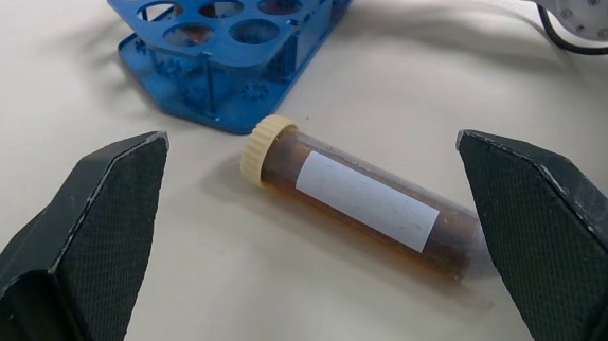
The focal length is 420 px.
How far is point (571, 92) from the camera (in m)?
0.246
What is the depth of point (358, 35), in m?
0.312
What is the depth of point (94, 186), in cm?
6.9
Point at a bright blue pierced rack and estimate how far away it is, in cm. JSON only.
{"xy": [217, 57], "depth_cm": 21.3}
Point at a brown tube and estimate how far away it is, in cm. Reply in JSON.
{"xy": [419, 225], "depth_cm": 15.6}
